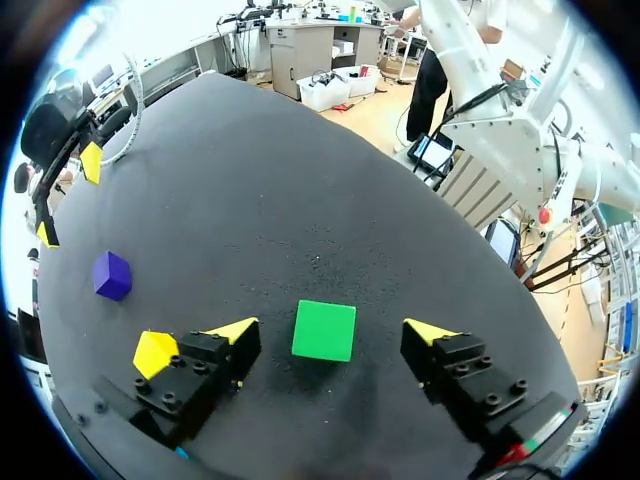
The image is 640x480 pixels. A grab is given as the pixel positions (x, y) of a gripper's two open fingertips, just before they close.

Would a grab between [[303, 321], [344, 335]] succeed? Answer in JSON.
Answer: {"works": false, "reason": "too_narrow"}

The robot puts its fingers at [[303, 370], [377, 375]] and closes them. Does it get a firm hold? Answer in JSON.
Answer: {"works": false, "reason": "slips"}

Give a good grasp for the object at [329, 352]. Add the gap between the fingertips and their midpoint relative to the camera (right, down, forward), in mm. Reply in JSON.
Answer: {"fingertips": [[280, 324], [365, 336]], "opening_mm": 53, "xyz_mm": [-4, 53, 122]}

